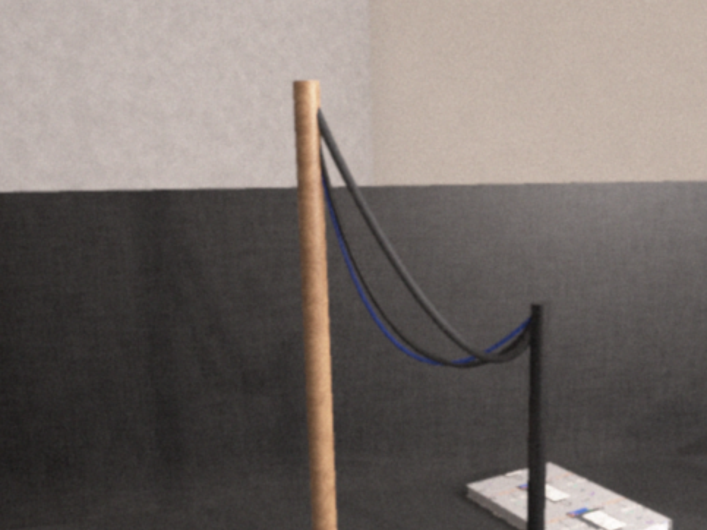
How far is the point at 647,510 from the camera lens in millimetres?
754

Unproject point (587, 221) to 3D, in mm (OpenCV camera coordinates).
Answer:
(309, -56, 952)

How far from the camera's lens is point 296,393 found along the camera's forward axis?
919mm

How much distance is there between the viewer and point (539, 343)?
0.588 metres

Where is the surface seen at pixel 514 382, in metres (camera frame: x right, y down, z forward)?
(0.217, 0.159, 0.961)

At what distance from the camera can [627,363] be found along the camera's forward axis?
38.71 inches

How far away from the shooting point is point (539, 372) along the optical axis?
0.591 meters

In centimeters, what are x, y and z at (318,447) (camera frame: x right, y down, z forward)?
(-3.2, 16.9, 67.1)

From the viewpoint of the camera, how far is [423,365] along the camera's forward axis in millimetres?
940

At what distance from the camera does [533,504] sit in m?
0.604

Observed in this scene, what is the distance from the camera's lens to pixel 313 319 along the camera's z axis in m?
0.657

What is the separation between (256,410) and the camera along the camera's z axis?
2.998 feet
